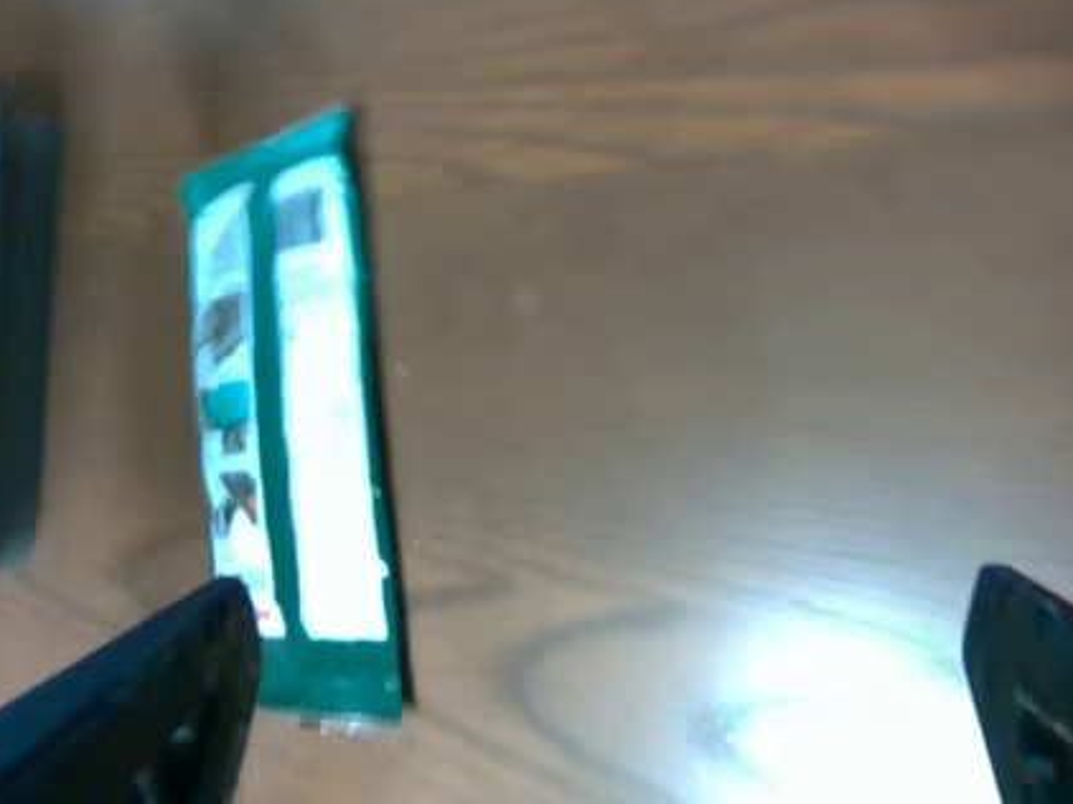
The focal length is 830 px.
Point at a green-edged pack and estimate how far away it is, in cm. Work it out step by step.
Position in the image: (286, 337)
Opposite edges: (265, 140), (319, 720)
Apparent size = sqrt((319 - 265)^2 + (720 - 140)^2) = 583 px
Actual size ≈ 30.6 cm
Depth = focal length * actual size / apparent size = 830 * 30.6 / 583 = 43.6 cm
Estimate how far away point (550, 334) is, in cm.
36.1
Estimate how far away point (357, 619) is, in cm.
39.9
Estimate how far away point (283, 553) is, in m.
0.421
